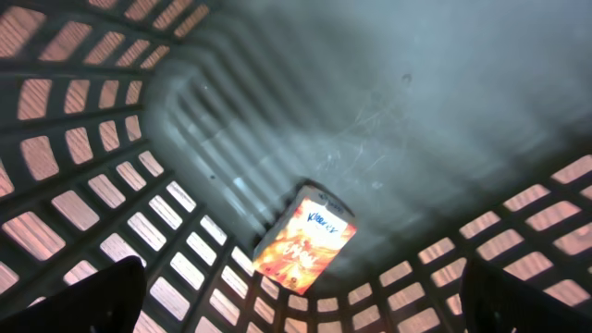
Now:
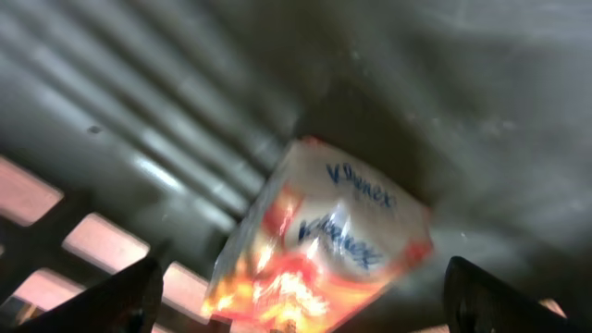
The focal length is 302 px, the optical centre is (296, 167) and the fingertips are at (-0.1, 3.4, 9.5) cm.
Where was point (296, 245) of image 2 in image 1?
[306, 224]
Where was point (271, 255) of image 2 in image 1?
[295, 230]
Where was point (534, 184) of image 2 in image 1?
[394, 211]
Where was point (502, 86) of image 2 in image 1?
[376, 171]
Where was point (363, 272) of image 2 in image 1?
[332, 239]
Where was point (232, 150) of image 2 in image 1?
[274, 190]
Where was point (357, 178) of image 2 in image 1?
[329, 199]
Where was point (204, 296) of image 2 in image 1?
[252, 262]
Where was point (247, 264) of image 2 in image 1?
[283, 235]
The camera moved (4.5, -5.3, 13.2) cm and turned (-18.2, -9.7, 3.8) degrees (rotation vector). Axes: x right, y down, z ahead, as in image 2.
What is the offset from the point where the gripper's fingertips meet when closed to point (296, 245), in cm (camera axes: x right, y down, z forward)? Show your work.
Same point in image 1: (306, 224)
Lens distortion: small
With the camera's turn undone = (306, 224) rotated by (18.2, 9.7, -3.8) degrees = (359, 125)
Disparity in y = 125 - 245 = -120 px
Pixels from centre = 125 - 167 = -42 px
Depth = (focal length × move down - pixels from centre × move ahead) / disparity = (302 × (-5.3) - (-42) × 13.2) / (-120) = (-1600.6 - (-554.4)) / (-120) = -1046.2 / (-120) = 8.7 cm
Right of the camera = (x - centre x) × depth / focal length = (296 - 296) × 8.7 / 302 = 0.0 cm
Down from the camera = (y - centre y) × depth / focal length = (245 - 167) × 8.7 / 302 = 2.2 cm
Offset = (right, down, depth) - fingertips = (0.0, 2.2, 8.7) - (-0.1, 3.4, 9.5) = (0.1, -1.2, -0.8) cm
Between the fingers? maybe
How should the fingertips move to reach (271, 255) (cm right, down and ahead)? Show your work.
Same point in image 1: (295, 230)
Lens distortion: small
With the camera's turn undone = (295, 230) rotated by (18.2, 9.7, -3.8) degrees = (348, 131)
Disparity in y = 131 - 255 = -124 px
Pixels from centre = 131 - 167 = -36 px
Depth = (focal length × move down - pixels from centre × move ahead) / disparity = (302 × (-5.3) - (-36) × 13.2) / (-124) = (-1600.6 - (-475.2)) / (-124) = -1125.4 / (-124) = 9.1 cm
Right of the camera = (x - centre x) × depth / focal length = (271 - 296) × 9.1 / 302 = -0.8 cm
Down from the camera = (y - centre y) × depth / focal length = (255 - 167) × 9.1 / 302 = 2.7 cm
Offset = (right, down, depth) - fingertips = (-0.8, 2.7, 9.1) - (-0.1, 3.4, 9.5) = (-0.7, -0.7, -0.4) cm
Between the fingers? yes
